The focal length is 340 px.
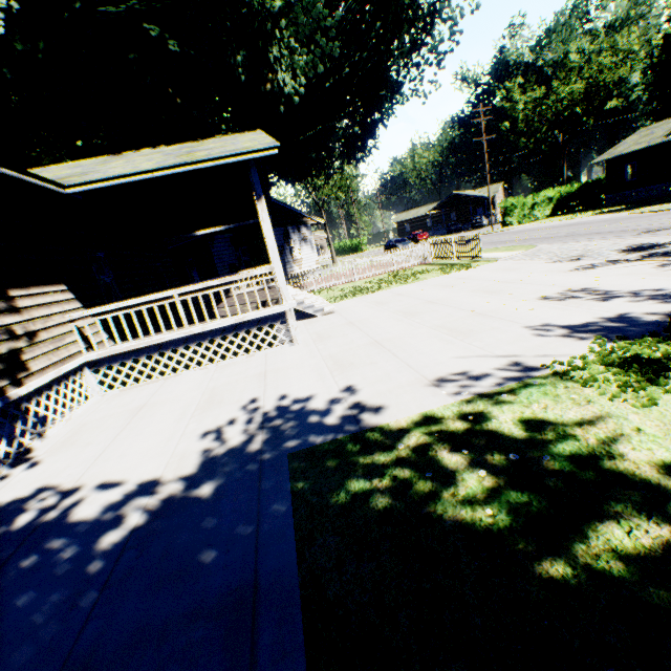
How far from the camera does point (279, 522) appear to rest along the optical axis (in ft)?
9.67

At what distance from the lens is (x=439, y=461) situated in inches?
127

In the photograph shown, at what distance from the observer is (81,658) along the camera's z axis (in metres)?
2.20

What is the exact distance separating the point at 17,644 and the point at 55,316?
6.69m

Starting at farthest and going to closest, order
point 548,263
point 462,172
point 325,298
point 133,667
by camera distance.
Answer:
point 462,172
point 325,298
point 548,263
point 133,667

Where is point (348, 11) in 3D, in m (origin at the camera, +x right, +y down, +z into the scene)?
(0.51, -12.51, 12.94)

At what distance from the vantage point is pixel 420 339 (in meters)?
6.91

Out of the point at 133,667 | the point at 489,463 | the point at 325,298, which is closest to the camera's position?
the point at 133,667

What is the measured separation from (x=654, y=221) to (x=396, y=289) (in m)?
13.0

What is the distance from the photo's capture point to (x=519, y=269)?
38.6 ft

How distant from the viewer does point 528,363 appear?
15.7ft

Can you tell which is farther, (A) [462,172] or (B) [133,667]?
(A) [462,172]

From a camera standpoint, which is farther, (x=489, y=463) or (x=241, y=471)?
(x=241, y=471)

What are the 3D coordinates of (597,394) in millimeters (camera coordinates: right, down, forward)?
(2889, 654, 3705)

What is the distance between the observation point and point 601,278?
27.2 ft

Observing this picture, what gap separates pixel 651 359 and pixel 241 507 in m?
5.00

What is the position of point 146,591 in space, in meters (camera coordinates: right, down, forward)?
(-1.45, 1.97, 2.57)

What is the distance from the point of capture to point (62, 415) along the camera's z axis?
740 cm

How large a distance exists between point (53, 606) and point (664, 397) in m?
5.79

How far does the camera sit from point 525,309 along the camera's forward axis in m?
7.22

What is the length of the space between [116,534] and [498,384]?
461 cm

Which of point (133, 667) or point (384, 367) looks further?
point (384, 367)

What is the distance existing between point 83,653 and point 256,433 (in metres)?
2.57
